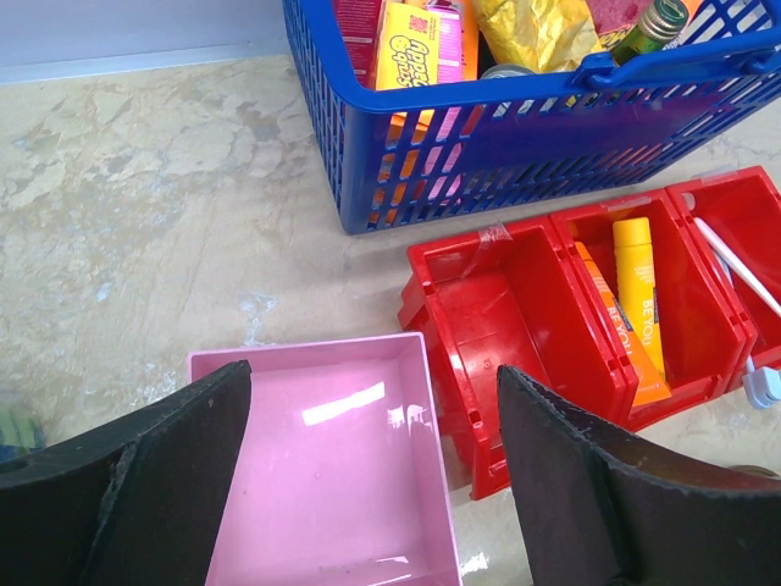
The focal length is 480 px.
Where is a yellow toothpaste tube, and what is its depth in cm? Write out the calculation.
Position in the image: (630, 232)
Opposite edges: (619, 301), (655, 297)
Size in pixels = √((655 - 619)² + (301 - 297)²) = 36 px
True size ≈ 2.9 cm
Distance = focal length · true size / size in pixels = 480 · 2.9 / 36 = 38.7 cm
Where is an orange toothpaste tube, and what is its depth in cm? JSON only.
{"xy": [652, 390], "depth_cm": 37.1}
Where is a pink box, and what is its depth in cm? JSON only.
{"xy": [337, 499], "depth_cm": 33.9}
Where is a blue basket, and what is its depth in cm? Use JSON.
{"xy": [603, 125], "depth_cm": 32.9}
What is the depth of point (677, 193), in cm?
40.4
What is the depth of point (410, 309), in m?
0.359
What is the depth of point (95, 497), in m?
0.070
